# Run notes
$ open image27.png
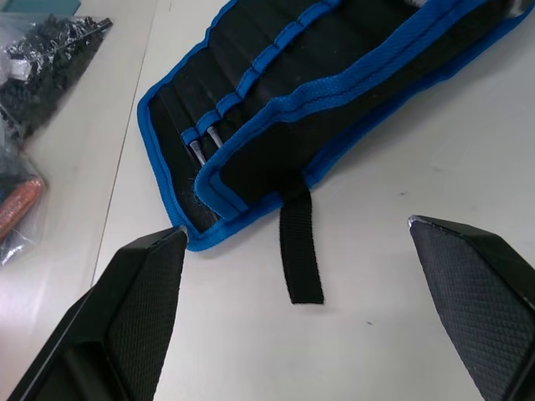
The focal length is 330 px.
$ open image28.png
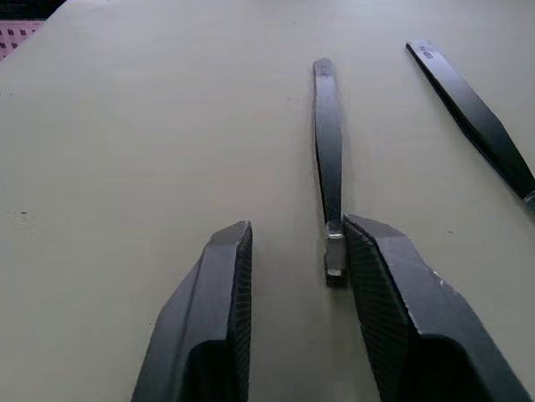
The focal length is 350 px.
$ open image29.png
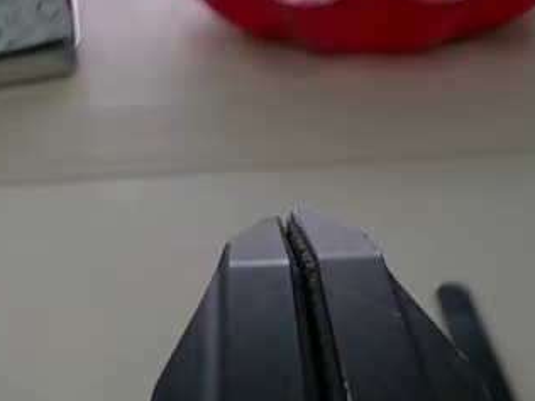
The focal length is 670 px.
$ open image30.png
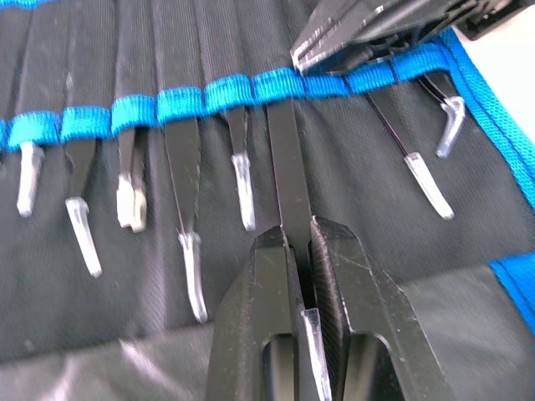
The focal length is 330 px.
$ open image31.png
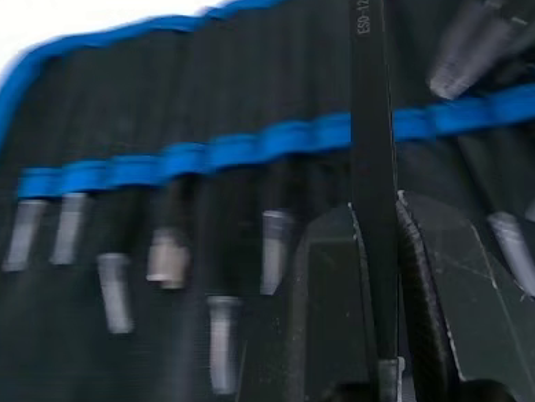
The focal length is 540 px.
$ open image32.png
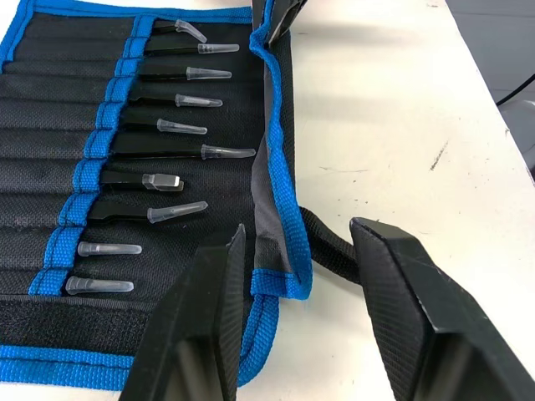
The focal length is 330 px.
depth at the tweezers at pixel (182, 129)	15.4 cm
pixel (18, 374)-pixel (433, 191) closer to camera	Pixel (18, 374)
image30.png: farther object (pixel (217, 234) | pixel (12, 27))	Pixel (12, 27)
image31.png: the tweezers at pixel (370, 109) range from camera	10.8 cm
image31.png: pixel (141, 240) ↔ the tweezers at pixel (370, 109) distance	9.9 cm
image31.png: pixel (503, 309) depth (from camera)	6.3 cm
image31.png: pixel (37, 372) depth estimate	16.3 cm
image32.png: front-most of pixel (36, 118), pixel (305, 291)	Pixel (305, 291)
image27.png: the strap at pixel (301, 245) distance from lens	15.7 cm
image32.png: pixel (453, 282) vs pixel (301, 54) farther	Pixel (301, 54)
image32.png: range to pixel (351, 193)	16.3 cm
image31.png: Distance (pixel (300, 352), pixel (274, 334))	0.5 cm
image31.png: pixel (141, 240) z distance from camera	18.0 cm
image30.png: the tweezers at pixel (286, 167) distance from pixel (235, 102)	3.2 cm
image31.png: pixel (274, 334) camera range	6.7 cm
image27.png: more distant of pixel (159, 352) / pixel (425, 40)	Pixel (425, 40)
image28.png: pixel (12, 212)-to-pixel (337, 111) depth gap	2.8 cm
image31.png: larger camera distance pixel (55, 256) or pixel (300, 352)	Pixel (55, 256)
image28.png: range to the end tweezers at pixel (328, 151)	12.9 cm
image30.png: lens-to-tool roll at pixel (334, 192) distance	10.8 cm
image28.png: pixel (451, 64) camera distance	17.5 cm
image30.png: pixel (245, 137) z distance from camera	11.5 cm
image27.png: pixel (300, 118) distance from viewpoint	13.3 cm
